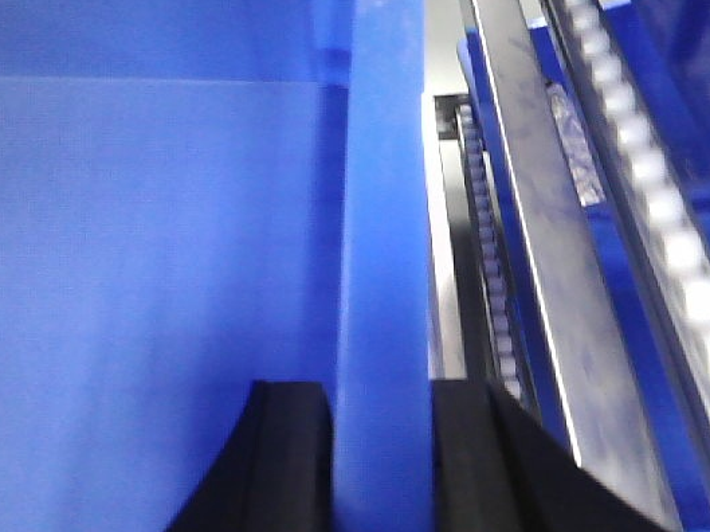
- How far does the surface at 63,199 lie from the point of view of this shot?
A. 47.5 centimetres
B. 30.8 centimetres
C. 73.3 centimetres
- B
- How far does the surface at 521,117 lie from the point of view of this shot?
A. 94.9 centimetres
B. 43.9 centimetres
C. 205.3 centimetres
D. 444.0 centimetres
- B
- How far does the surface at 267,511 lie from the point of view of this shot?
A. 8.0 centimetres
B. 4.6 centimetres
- A
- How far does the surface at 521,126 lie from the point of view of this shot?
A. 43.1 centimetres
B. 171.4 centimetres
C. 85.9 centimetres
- A
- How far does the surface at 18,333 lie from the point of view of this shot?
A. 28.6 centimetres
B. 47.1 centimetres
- A
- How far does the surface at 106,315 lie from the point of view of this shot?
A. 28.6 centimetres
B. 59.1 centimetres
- A
